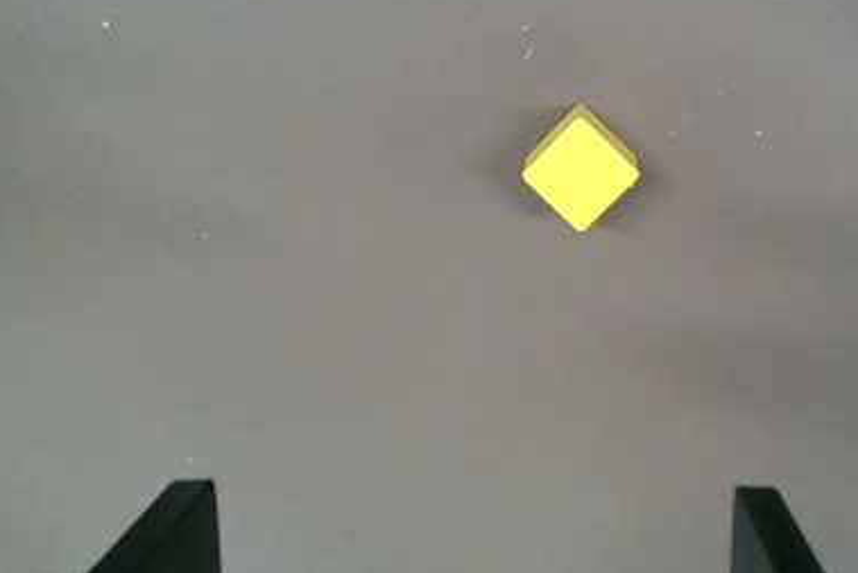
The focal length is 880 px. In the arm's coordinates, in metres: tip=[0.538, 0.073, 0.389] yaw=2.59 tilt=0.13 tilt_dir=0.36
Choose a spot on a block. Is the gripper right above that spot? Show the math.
Block: pixel (582, 168)
Going straight down, the gripper lands at: (566, 161)
Error right in the image: about 0.010 m
Error up in the image: about -0.005 m
Image right, in the arm's axes = (cos(yaw), sin(yaw)) = (cos(2.59), sin(2.59)) = (-0.852, 0.524)
Image up, in the arm's axes = (-sin(yaw), cos(yaw)) = (-0.524, -0.852)
Move = error right * image right + error up * image up = 0.010 * (-0.852, 0.524) + (-0.005) * (-0.524, -0.852) = (-0.006, 0.010) m
Goal = tip + move = (0.538, 0.073) + (-0.006, 0.010) = (0.532, 0.083) m
Length of the move = sqrt((-0.006)^2 + 0.010^2) = 0.012 m
Lined up (within 0.02 m)? 0.012 < 0.02, so yes
